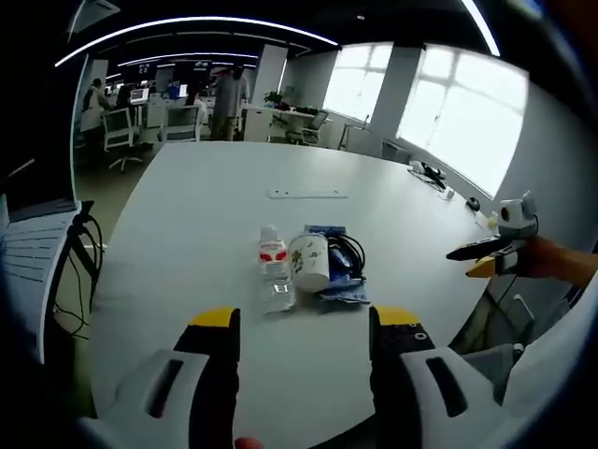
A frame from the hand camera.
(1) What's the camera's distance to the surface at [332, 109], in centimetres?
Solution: Somewhere near 403.4 cm.
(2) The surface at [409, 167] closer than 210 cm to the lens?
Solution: yes
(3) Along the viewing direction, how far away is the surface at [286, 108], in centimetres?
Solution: Maybe 325.5 cm.
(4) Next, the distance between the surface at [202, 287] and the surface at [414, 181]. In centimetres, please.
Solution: About 140.1 cm, straight-line.
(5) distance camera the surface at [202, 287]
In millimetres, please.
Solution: The surface at [202, 287] sits about 291 mm away.
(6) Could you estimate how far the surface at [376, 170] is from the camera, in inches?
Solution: 44.2 in from the camera.
